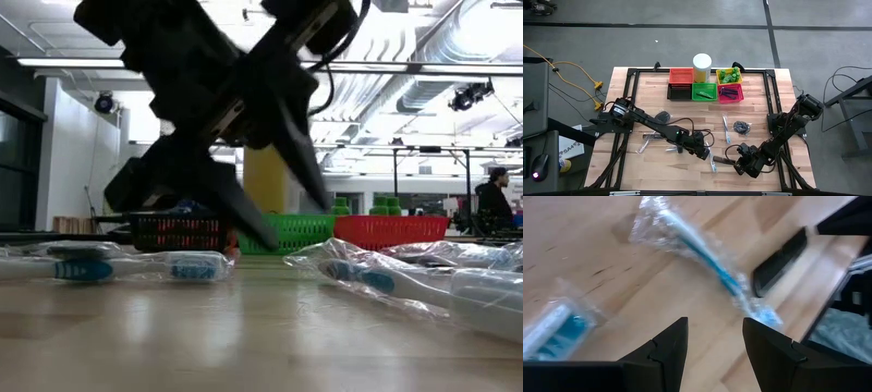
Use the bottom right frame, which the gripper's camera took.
How far apart are the fingertips and the wrapped toothbrush at (553, 326)? Answer: 8.5 centimeters.
